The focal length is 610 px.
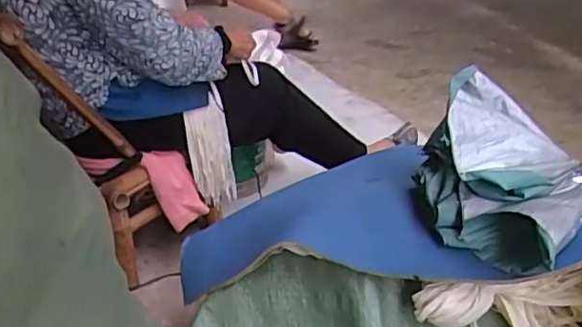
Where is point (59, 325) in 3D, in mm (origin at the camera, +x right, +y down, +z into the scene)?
(-211, 148, 551)

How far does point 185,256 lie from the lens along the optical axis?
3.354ft

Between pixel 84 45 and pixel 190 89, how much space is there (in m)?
0.208

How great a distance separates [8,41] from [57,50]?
0.442 ft

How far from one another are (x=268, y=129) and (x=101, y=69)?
423 mm

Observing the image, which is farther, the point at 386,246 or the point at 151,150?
the point at 151,150

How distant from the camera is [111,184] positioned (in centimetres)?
114.7

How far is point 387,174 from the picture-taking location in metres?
0.970

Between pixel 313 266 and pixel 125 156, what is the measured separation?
0.479 metres

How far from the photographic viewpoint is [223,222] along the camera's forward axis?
1019mm

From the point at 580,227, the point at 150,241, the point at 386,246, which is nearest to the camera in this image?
the point at 580,227

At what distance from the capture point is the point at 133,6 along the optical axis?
0.975m

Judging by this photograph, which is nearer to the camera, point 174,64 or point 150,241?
point 174,64

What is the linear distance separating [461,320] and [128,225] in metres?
0.672

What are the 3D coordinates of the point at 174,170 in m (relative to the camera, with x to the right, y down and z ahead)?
(-0.231, 0.013, 1.203)

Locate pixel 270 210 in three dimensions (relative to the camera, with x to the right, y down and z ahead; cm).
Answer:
(-3.3, 7.4, 96.5)

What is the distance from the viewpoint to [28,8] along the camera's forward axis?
38.19 inches

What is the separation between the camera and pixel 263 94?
52.76 inches

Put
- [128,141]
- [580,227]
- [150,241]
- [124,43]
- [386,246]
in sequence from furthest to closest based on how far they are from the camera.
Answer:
[150,241] → [128,141] → [124,43] → [386,246] → [580,227]

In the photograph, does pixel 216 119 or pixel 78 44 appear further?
pixel 216 119

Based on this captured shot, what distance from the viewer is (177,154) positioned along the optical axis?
3.943ft

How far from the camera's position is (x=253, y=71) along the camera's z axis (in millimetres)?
1283

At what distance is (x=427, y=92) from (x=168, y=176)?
125.1cm
